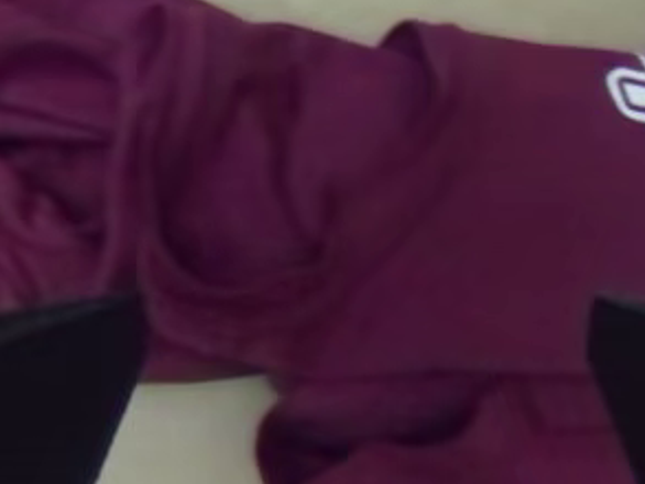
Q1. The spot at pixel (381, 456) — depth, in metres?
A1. Looking through the camera, the spot at pixel (381, 456) is about 0.228 metres away.

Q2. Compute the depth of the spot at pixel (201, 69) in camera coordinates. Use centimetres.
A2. The z-distance from the camera to the spot at pixel (201, 69) is 22.7 centimetres.

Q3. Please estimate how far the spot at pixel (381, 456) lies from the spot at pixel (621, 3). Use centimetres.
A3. The spot at pixel (381, 456) and the spot at pixel (621, 3) are 18.8 centimetres apart.

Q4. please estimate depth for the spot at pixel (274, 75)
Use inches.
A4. The range from the camera to the spot at pixel (274, 75) is 9.3 inches.

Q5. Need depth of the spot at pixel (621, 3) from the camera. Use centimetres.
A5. From where the picture was taken, the spot at pixel (621, 3) is about 26.6 centimetres away.

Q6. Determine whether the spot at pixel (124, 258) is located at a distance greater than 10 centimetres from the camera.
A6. Yes.

